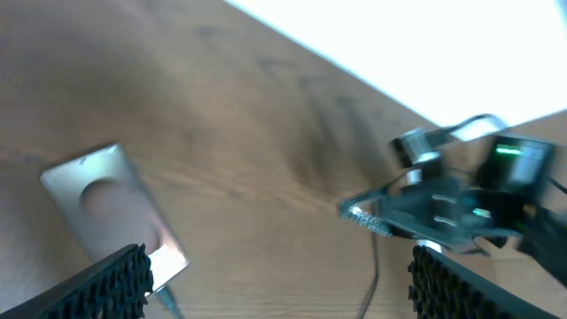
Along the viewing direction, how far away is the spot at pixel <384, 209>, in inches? 11.1 inches
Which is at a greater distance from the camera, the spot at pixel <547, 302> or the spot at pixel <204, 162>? The spot at pixel <547, 302>
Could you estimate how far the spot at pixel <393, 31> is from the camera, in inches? 22.8 inches
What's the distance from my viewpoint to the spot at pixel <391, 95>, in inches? 31.3 inches
